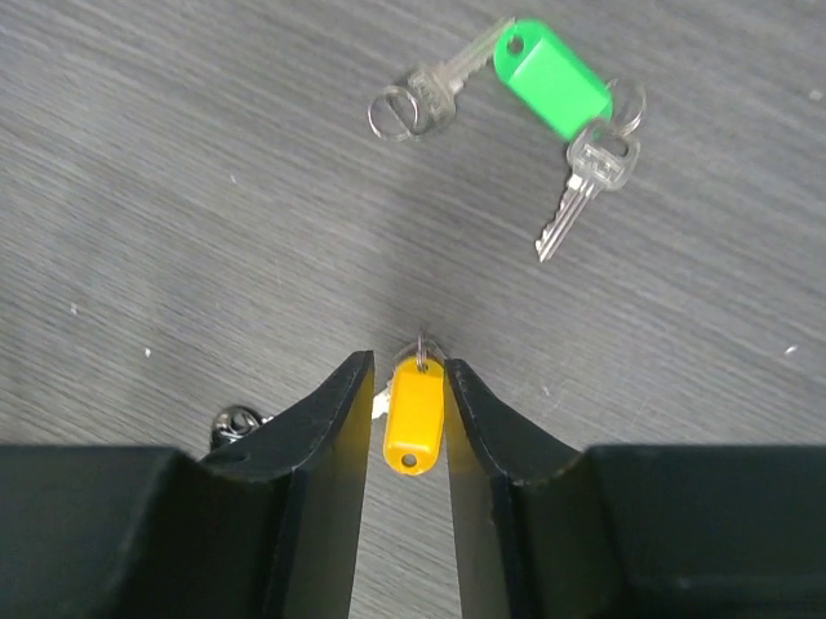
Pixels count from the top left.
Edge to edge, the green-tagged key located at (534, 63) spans 23 mm.
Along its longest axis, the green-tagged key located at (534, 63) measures 42 mm.
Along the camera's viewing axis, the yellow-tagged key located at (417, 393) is 194 mm out.
